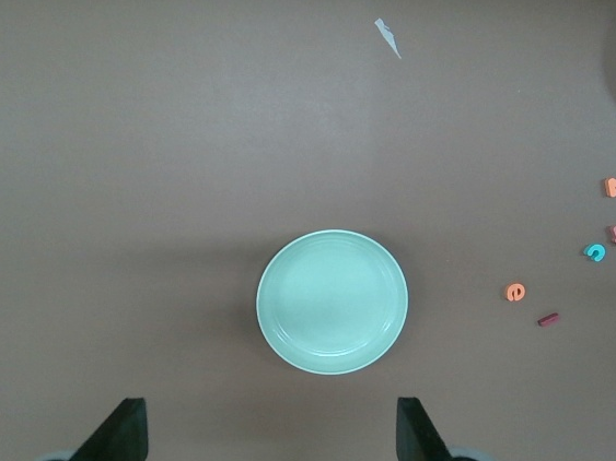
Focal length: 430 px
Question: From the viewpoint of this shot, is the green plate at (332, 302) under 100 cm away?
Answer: Yep

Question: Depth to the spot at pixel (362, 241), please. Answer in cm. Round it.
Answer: 55

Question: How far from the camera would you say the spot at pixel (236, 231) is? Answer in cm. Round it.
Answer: 55

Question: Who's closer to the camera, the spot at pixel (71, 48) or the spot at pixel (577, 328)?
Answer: spot at pixel (71, 48)

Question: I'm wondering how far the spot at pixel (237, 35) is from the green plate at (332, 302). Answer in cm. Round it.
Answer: 36

